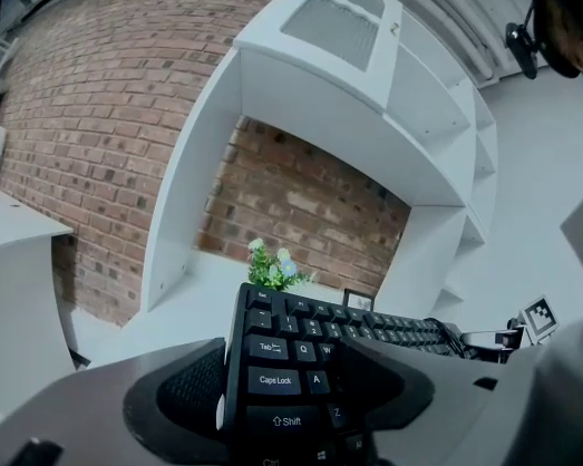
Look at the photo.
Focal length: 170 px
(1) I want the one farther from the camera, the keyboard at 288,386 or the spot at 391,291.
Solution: the spot at 391,291
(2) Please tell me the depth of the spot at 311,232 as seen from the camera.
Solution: 60.7 centimetres
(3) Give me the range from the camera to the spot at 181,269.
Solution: 38.2 centimetres
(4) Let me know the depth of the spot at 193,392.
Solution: 4.9 centimetres
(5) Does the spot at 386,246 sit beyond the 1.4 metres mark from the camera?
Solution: no
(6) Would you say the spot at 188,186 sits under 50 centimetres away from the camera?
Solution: yes
